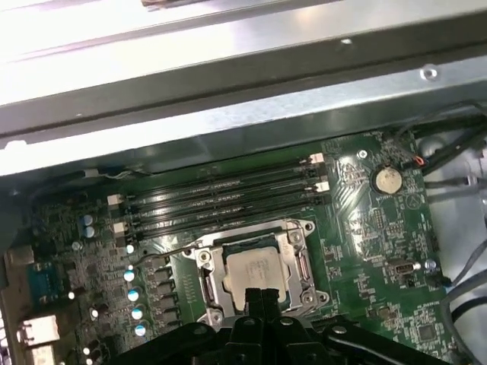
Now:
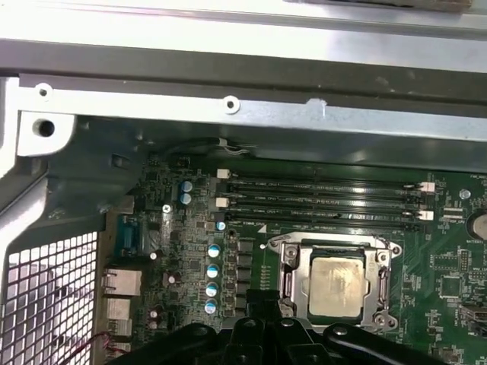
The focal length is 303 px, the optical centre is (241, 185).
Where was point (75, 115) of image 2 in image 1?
out of view
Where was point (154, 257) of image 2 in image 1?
[72, 296]
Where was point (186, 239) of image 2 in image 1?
[104, 269]
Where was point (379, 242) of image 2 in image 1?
[289, 223]
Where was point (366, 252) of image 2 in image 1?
[277, 236]
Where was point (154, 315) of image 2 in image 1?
[87, 352]
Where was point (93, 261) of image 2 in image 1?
[1, 319]
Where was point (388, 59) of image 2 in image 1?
[263, 41]
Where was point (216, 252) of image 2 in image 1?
[131, 275]
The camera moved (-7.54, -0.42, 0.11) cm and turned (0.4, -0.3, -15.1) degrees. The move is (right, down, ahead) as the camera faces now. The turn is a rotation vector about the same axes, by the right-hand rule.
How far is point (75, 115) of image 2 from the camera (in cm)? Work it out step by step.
Same point in image 1: out of view, so can't triangulate
Depth by eye ≈ 8.1 cm
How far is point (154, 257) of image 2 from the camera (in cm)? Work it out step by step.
Same point in image 1: (72, 296)
Lens distortion: small
With the camera's turn undone = (72, 296) rotated by (-0.4, 0.3, 15.1) degrees = (50, 250)
Shift in x = 50 - 154 = -104 px
Pixels from centre = 50 - 241 = -191 px
Depth = (focal length · move right - pixels from centre · move ahead) / shift = (303 · (-7.54) - (-191) · 0.11) / (-104) = (-2284.62 - (-21.01)) / (-104) = -2263.61 / (-104) = 21.8 cm
